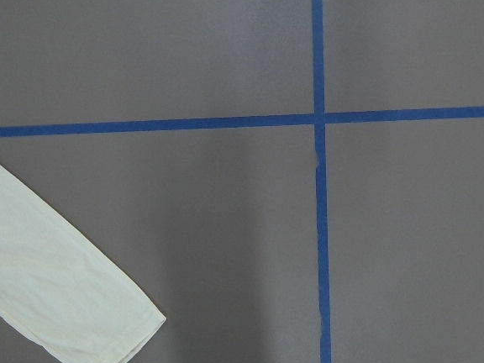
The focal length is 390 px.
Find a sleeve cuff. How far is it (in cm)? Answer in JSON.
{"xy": [126, 343], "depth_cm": 37.1}
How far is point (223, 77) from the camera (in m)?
0.369
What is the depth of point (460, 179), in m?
0.354
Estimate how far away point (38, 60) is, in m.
0.381
